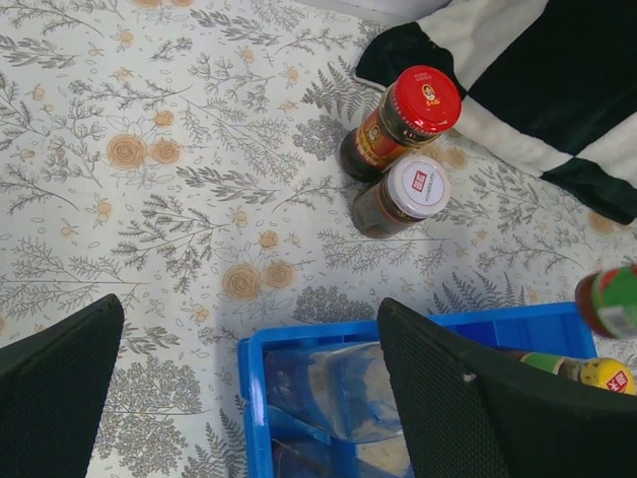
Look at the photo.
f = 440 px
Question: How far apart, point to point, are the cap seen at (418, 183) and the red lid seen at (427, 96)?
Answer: 7.7 cm

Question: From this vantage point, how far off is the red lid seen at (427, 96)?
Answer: 38.6 cm

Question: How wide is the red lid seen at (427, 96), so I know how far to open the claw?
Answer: 6.5 cm

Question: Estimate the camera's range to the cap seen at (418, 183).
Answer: 41.0 cm

